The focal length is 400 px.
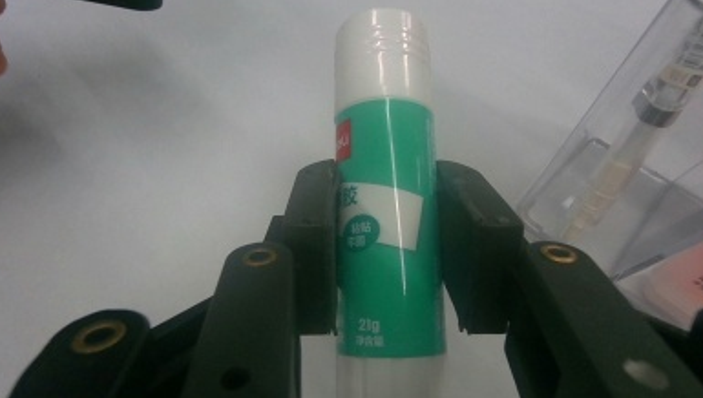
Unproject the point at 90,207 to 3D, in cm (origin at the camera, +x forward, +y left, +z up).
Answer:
(17.3, 11.3, -0.4)

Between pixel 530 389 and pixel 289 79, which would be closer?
pixel 530 389

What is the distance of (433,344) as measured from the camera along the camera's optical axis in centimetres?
7.3

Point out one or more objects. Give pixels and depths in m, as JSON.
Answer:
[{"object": "green glue stick", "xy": [386, 216], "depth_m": 0.074}]

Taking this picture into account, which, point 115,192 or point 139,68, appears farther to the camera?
point 139,68

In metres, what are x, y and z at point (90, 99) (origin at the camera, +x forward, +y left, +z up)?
(0.201, 0.132, 0.050)

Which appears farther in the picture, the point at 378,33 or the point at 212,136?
the point at 212,136

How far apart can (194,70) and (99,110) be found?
50 millimetres

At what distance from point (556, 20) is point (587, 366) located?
21.7 cm

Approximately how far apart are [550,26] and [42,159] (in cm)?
26.3

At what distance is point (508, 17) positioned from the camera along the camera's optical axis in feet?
0.70

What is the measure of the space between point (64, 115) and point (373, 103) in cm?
18.7

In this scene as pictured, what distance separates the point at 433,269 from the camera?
0.249 ft

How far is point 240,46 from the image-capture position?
21.3cm

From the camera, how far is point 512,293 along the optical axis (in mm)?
72

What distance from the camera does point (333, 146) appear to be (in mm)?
181

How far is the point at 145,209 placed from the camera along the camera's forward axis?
17.2cm

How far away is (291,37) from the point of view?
8.44 inches
